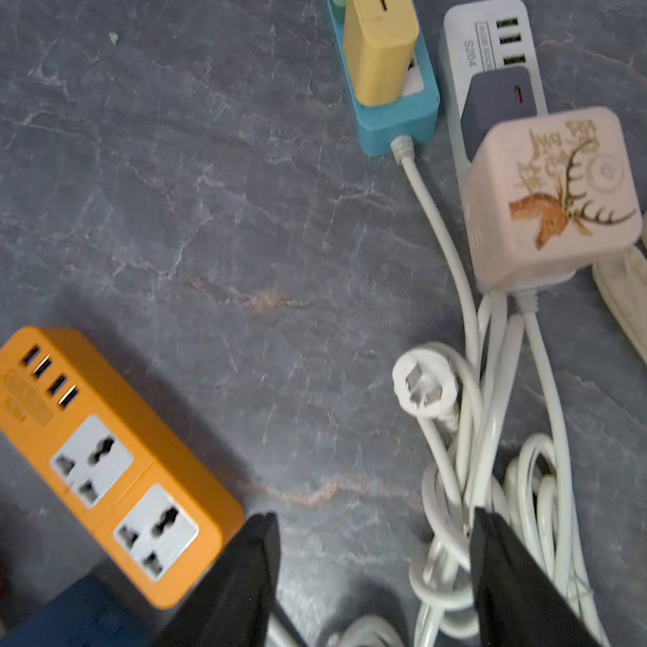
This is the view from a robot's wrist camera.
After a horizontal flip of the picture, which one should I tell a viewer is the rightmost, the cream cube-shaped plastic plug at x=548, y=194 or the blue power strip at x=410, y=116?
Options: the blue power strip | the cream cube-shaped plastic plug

the blue power strip

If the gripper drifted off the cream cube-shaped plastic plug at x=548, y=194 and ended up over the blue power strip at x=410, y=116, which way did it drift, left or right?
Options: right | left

left

